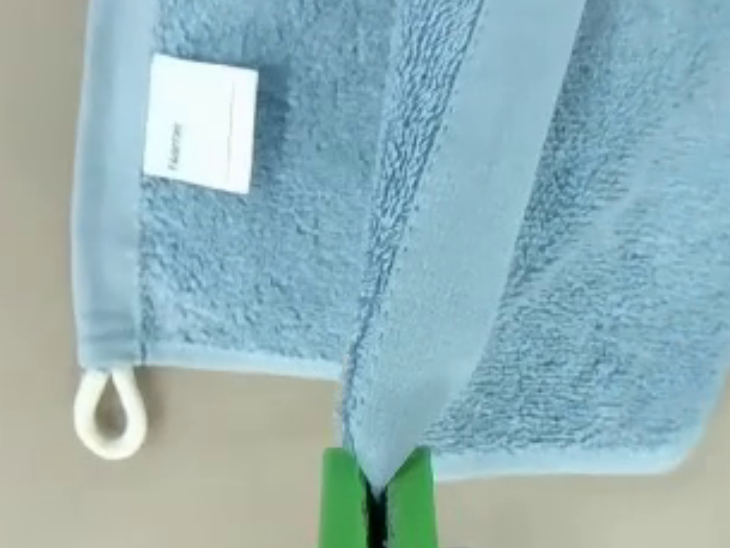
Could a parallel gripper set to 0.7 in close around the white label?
No.
